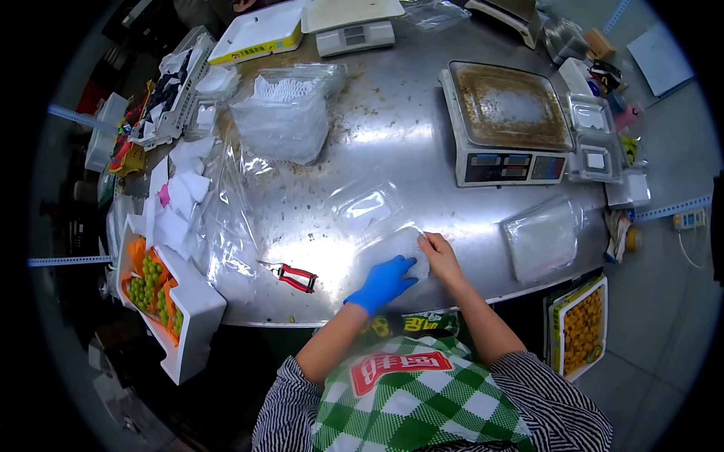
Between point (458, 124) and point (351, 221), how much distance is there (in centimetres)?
33.6

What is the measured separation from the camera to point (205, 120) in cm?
57.5

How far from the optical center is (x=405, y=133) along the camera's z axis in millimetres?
548

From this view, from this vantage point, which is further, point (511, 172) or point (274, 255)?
point (274, 255)

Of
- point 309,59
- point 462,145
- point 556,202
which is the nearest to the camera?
point 462,145

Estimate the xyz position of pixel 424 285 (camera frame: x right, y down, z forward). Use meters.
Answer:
(0.116, 0.142, 0.560)

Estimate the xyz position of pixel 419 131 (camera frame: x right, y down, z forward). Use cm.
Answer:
(10.5, -24.9, 54.8)

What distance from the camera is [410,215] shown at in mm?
539

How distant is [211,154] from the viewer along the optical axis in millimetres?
578

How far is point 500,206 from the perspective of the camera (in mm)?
531

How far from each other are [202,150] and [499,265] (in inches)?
38.28

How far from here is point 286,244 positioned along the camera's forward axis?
0.553 metres

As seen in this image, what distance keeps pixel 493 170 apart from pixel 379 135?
0.971 feet

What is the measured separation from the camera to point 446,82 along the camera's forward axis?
0.467 m

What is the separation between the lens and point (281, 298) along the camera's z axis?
54.6 centimetres

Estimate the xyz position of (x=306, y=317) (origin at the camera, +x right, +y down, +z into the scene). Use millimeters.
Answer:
(-182, 227, 540)

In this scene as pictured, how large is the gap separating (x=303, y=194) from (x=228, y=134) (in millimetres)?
314

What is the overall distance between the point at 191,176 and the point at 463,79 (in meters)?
0.832

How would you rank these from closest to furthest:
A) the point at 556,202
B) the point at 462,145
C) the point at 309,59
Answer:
the point at 462,145 < the point at 556,202 < the point at 309,59

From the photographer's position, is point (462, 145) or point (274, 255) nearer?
point (462, 145)

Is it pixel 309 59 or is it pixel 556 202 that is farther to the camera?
pixel 309 59

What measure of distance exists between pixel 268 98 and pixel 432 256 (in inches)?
20.26

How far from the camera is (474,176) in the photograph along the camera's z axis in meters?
0.505
